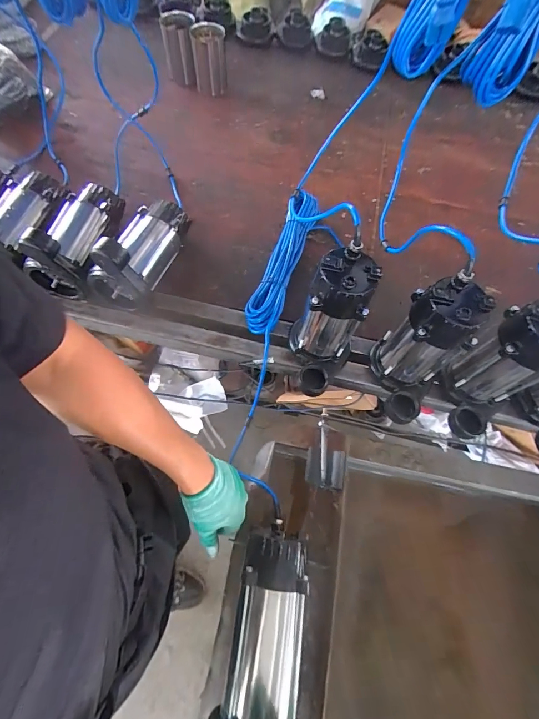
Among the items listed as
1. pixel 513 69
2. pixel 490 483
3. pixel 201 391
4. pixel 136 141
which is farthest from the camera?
pixel 201 391

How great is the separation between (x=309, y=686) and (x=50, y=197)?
3.111 feet

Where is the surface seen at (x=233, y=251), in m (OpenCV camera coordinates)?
(-0.084, -0.250, 0.777)

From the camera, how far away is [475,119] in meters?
0.947

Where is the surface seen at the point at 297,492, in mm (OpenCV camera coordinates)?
(60, 289, 768)

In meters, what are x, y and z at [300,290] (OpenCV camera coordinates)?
(0.066, -0.154, 0.744)

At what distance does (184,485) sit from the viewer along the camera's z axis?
0.449 metres

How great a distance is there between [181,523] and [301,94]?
1093 mm

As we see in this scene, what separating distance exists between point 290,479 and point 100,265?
57.8 cm

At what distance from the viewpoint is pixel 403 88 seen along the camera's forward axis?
918 millimetres

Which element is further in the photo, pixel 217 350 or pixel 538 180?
pixel 538 180

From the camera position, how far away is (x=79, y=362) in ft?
1.224

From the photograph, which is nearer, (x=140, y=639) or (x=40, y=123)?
(x=140, y=639)

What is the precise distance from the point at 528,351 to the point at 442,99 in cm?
82.6

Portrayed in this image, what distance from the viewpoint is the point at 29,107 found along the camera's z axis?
0.800 m

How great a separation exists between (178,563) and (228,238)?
1.119 m

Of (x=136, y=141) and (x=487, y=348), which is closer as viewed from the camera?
(x=487, y=348)

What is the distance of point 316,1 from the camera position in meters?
1.879

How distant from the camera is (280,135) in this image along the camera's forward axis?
897mm

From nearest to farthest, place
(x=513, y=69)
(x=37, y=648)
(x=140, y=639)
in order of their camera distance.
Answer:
(x=37, y=648) < (x=140, y=639) < (x=513, y=69)

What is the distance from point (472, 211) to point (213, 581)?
1363mm

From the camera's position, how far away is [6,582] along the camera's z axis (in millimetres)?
186

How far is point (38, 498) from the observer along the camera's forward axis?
210 millimetres
